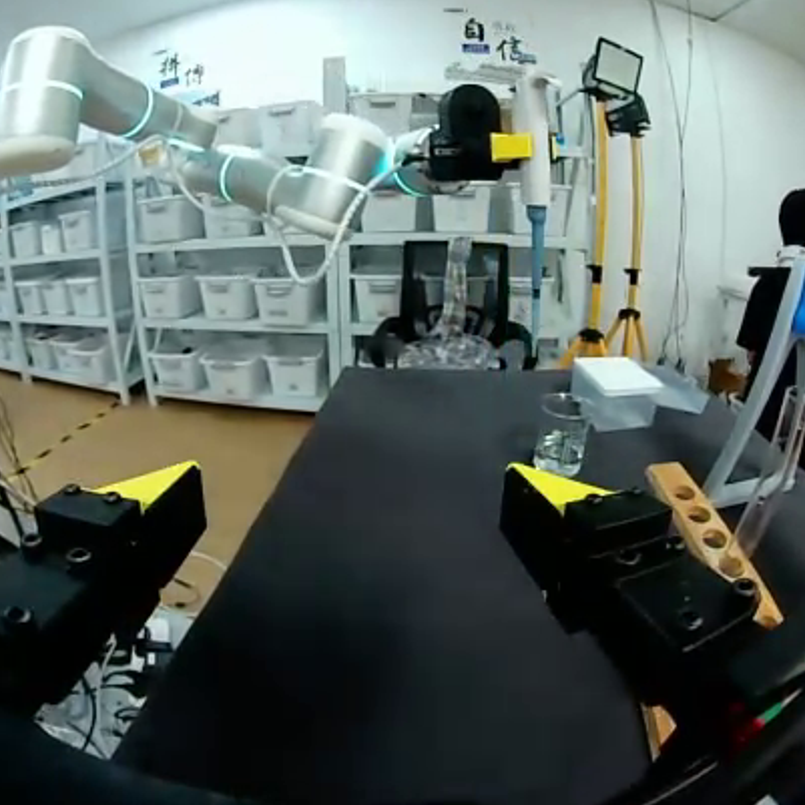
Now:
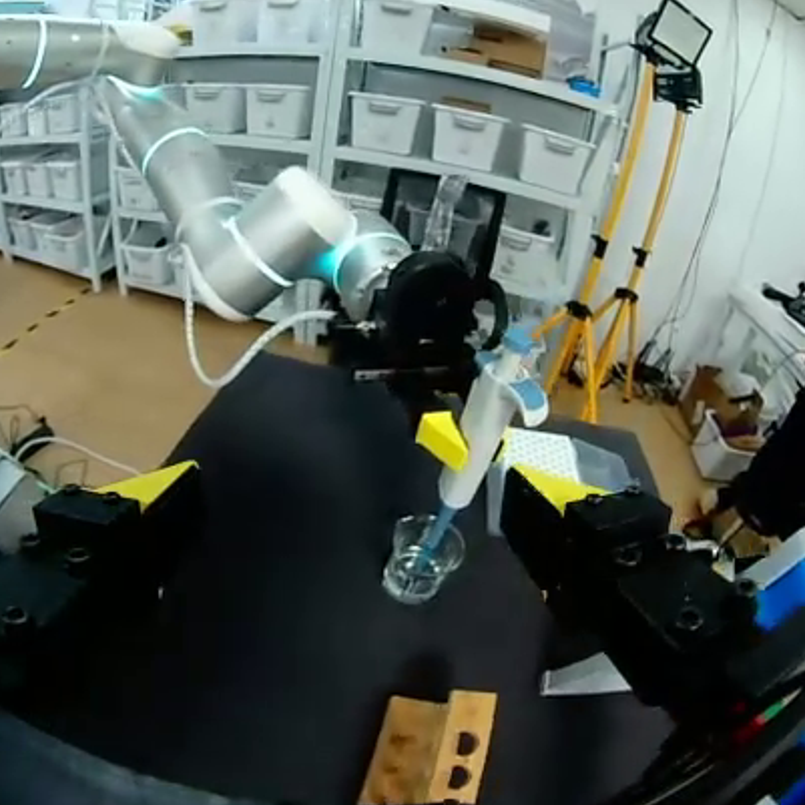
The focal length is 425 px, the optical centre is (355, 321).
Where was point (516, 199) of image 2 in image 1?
[515, 250]
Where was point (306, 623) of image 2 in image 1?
[491, 510]
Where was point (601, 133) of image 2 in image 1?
[573, 175]
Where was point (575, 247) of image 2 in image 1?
[574, 282]
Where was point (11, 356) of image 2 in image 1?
[45, 464]
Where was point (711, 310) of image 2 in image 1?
[708, 309]
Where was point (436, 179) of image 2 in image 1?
[445, 244]
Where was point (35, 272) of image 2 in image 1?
[57, 391]
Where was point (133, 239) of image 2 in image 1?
[160, 349]
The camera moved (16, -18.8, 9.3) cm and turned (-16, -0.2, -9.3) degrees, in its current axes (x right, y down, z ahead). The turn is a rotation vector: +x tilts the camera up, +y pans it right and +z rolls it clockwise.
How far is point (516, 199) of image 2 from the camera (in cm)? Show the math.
Same point in image 1: (515, 250)
Lens distortion: too large to triangulate
Depth by eye: about 188.9 cm
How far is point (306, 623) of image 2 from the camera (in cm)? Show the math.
Same point in image 1: (491, 510)
Lens distortion: too large to triangulate
Depth by eye: about 32.5 cm
